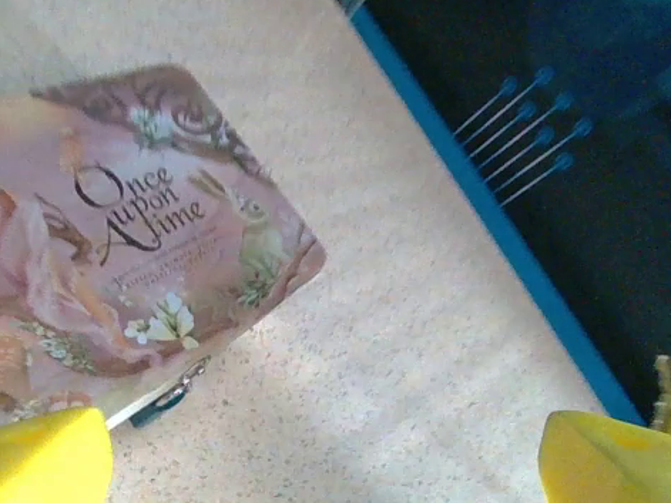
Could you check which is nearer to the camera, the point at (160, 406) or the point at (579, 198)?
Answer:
the point at (160, 406)
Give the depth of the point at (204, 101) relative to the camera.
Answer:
around 14.7 in
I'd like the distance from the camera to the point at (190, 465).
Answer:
around 13.4 in
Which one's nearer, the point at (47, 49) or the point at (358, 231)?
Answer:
the point at (47, 49)
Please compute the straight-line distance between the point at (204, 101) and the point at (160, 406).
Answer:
around 7.9 in
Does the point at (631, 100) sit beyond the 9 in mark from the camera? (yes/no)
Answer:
yes
